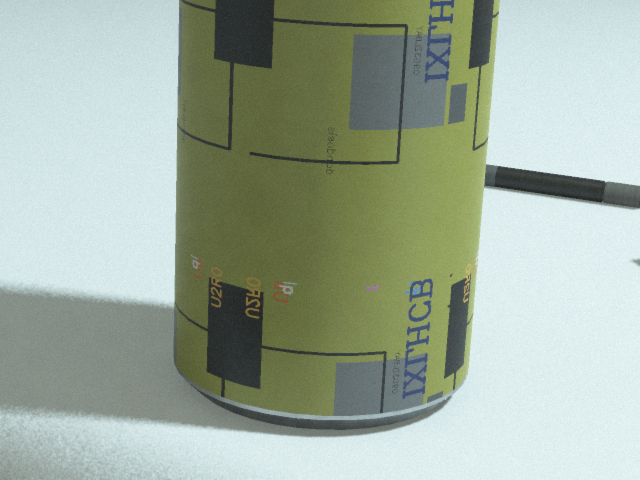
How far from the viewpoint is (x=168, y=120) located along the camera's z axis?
0.554 m

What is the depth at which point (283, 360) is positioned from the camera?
0.273 metres

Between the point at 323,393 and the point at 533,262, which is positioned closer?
the point at 323,393

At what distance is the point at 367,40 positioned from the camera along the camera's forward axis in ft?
0.832

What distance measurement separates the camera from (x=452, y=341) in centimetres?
28.6

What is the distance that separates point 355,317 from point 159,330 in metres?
0.076

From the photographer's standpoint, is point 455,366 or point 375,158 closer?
point 375,158

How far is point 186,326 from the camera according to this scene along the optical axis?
28.8 centimetres

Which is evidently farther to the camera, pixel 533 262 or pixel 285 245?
pixel 533 262

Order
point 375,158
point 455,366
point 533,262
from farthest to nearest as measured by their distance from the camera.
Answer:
point 533,262, point 455,366, point 375,158

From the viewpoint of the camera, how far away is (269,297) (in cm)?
27.0

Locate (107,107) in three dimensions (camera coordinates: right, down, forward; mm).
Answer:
(-89, -55, 572)

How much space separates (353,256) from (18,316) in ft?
0.351

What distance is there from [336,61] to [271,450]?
7.8 cm

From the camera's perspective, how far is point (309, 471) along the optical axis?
26.3 cm

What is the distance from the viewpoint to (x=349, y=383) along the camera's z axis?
274mm

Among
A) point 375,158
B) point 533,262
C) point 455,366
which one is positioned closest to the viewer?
point 375,158

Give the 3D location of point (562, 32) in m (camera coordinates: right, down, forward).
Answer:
(0.150, -0.128, 0.845)

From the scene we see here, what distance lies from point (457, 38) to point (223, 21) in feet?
0.147

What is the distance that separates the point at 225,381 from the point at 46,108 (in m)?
0.311

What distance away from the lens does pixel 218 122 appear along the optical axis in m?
0.267

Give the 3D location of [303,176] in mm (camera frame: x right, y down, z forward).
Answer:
(-3, -12, 261)

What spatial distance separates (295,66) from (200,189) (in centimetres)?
3.5
